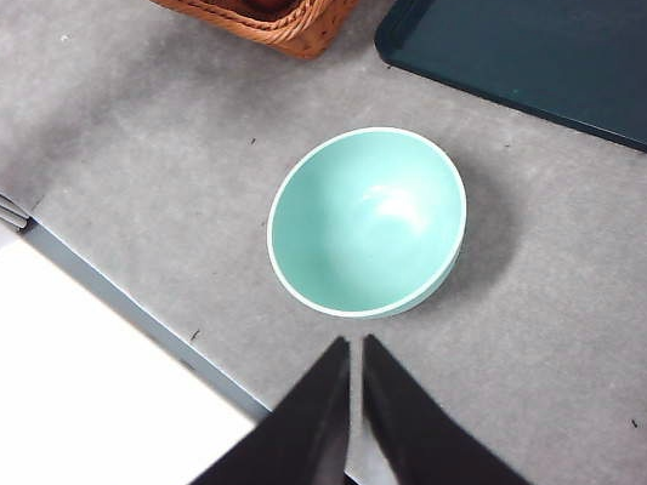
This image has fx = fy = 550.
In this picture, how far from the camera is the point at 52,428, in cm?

40.3 cm.

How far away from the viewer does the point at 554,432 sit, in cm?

28.5 cm.

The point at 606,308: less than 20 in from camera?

Yes.

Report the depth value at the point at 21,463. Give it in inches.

15.8 in.

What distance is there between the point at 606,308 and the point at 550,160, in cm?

10.0 cm.

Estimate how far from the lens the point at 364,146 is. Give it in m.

0.350 m.

